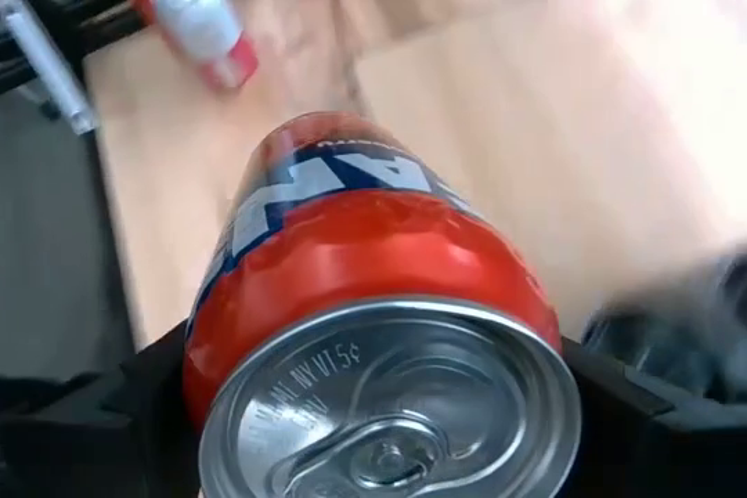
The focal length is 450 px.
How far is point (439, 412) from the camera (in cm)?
7.0
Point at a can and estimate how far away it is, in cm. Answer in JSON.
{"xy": [199, 25], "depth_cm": 40.4}
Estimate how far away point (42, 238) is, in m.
0.495
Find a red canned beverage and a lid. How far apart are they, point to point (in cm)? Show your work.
Red canned beverage: pixel (375, 340), depth ≈ 6.5 cm
Lid: pixel (406, 399), depth ≈ 6.9 cm
Offset across the image ≈ 1.1 cm
Depth offset = 6.9 − 6.5 = 0.4 cm
Straight-line distance = √(offset across the image² + depth offset²) = √(1.1² + 0.4²) = 1.2 cm
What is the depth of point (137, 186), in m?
0.488
